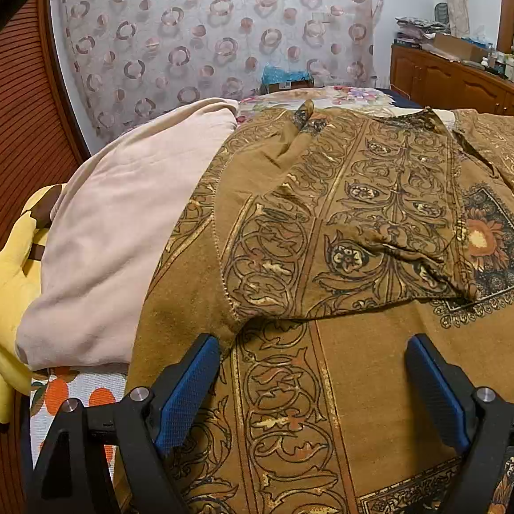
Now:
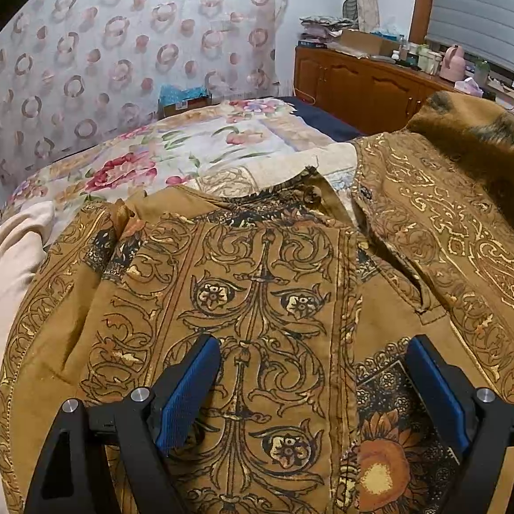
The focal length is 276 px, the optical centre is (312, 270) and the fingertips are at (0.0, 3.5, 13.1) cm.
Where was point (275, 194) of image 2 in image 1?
[407, 119]
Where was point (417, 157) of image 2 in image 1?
[496, 126]
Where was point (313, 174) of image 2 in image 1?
[430, 111]
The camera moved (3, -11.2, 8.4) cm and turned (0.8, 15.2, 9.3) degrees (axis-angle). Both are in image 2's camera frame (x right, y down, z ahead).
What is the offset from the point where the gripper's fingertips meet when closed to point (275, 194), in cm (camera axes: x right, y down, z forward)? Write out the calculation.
Match in image 1: (407, 119)
Lens distortion: too large to triangulate
Depth by eye ≈ 17.3 cm
Right of the camera ≈ -2.4 cm
Down from the camera ≈ -4.9 cm
From the fingertips = (right, down, depth) - fingertips = (-2.4, -4.9, 17.3) - (0.0, 3.5, 13.1) = (-2.4, -8.4, 4.2) cm
Between the fingers? no
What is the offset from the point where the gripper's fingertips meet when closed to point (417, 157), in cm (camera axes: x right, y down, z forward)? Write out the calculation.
Match in image 1: (496, 126)
Lens distortion: too large to triangulate
Depth by eye ≈ 24.4 cm
Right of the camera ≈ 10.5 cm
Down from the camera ≈ -11.2 cm
From the fingertips = (right, down, depth) - fingertips = (10.5, -11.2, 24.4) - (0.0, 3.5, 13.1) = (10.5, -14.7, 11.3) cm
Between the fingers? no
